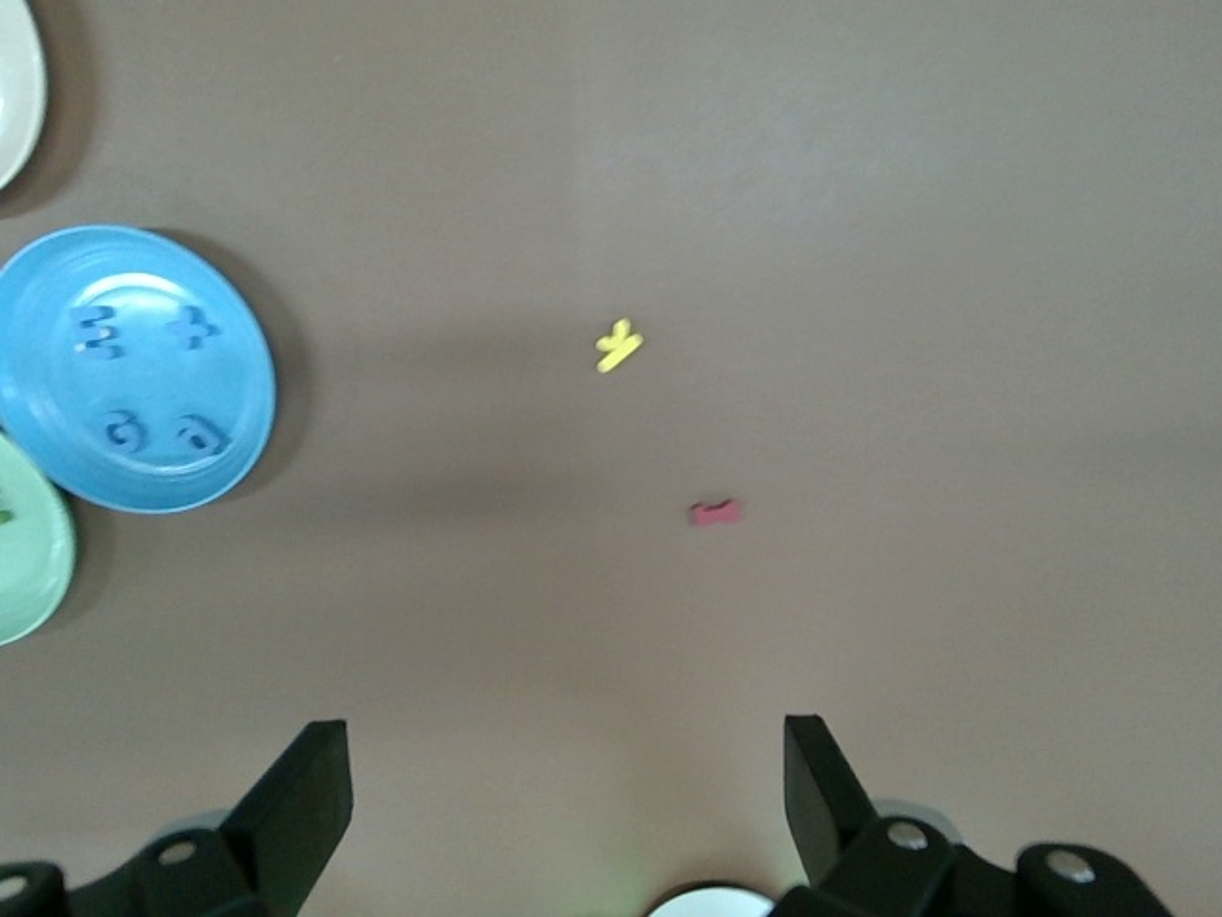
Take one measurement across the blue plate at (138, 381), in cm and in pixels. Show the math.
Real size ≈ 19.6 cm
Edges: (137, 230), (137, 511)
Size in pixels = 511 − 230 = 281 px
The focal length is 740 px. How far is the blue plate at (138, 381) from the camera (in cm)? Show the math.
Depth = focal length × real size ÷ size in pixels = 740 × 19.6 ÷ 281 = 51.6 cm
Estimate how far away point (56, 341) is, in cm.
51.3
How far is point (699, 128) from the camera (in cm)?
47.7
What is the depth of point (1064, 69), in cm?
46.4
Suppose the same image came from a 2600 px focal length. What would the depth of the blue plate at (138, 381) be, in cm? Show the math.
Depth = focal length × real size ÷ size in pixels = 2600 × 19.6 ÷ 281 = 181.4 cm
